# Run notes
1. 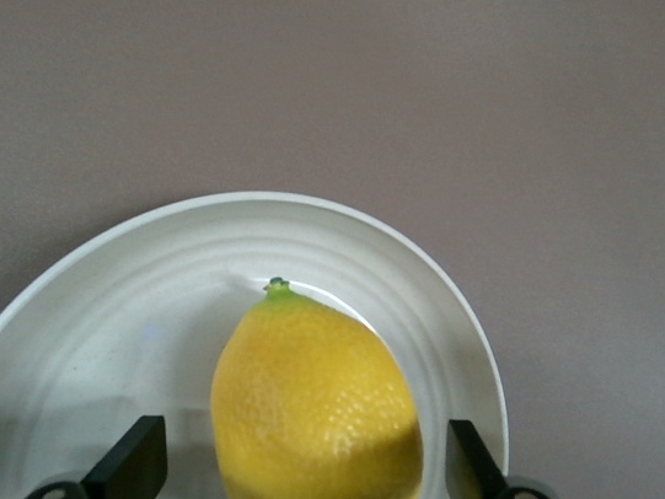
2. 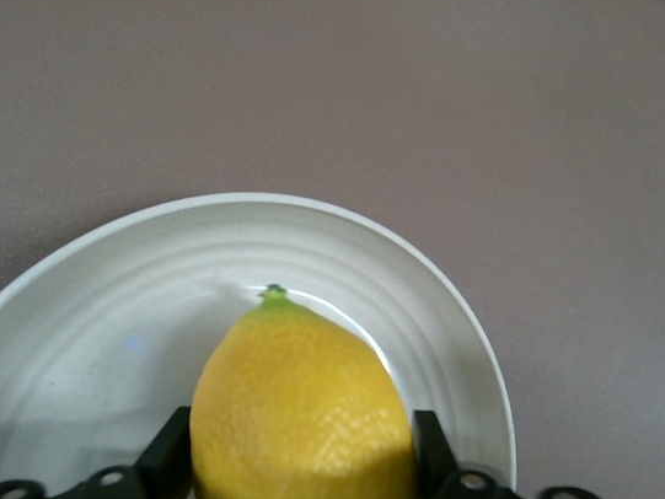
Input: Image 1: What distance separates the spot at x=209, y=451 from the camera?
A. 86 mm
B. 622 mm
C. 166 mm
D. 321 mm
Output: C
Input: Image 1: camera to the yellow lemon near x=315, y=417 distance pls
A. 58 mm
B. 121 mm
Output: B
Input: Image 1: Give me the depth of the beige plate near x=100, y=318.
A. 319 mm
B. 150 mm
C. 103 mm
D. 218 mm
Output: B
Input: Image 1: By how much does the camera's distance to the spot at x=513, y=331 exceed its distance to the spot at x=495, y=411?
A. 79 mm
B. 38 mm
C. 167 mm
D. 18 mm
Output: B
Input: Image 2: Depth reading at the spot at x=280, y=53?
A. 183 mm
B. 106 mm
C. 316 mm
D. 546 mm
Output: A
